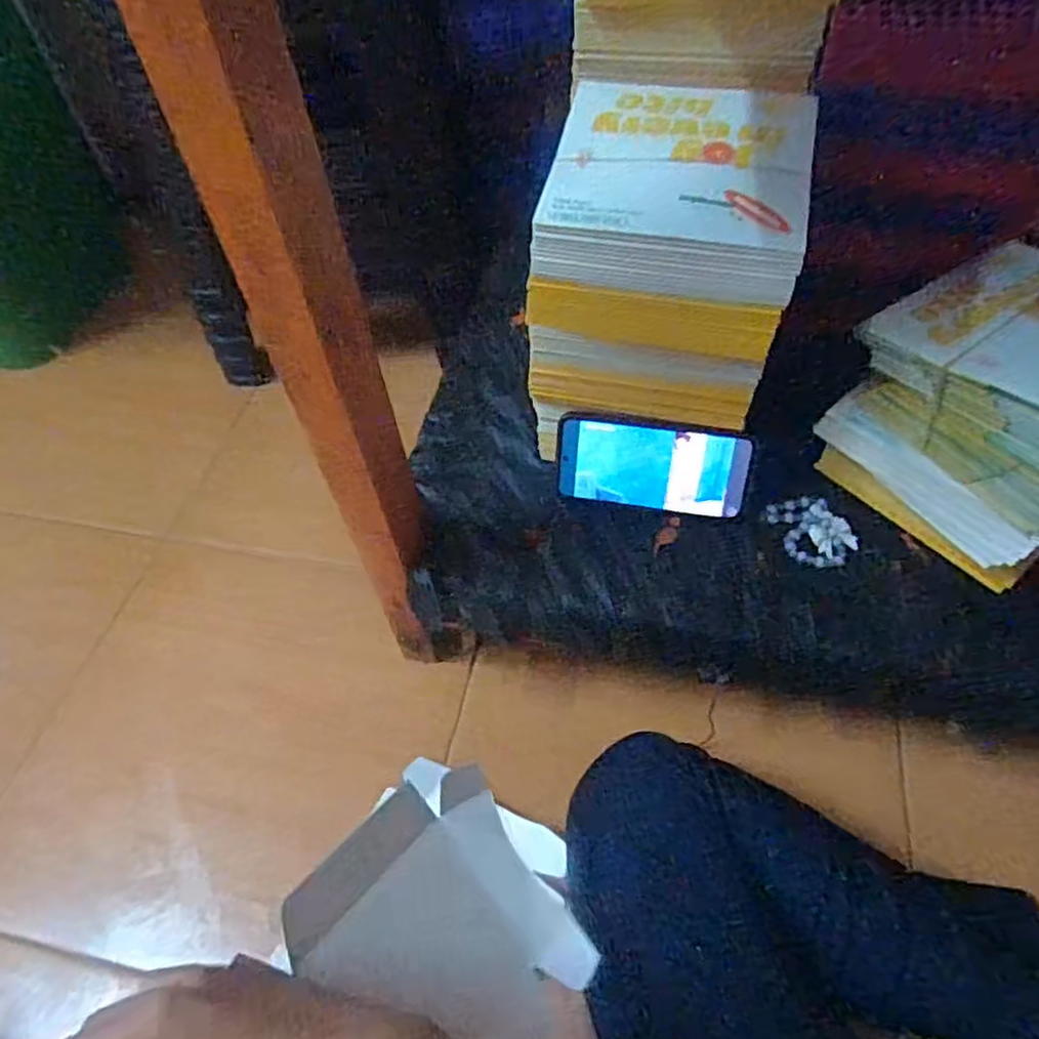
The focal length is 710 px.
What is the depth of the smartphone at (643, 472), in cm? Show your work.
Opposite edges: (556, 451), (748, 479)
Actual span parallel to the image plane ≈ 16.4 cm
Span in the image = sqrt((748 - 556)^2 + (479 - 451)^2) = 194 px
Distance = focal length * actual span / span in the image = 710 * 16.4 / 194 = 60.0 cm
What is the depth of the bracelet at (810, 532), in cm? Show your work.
Opposite edges: (789, 499), (838, 567)
Actual span parallel to the image plane ≈ 6.9 cm
Span in the image = sqrt((838 - 789)^2 + (567 - 499)^2) = 84 px
Distance = focal length * actual span / span in the image = 710 * 6.9 / 84 = 58.3 cm
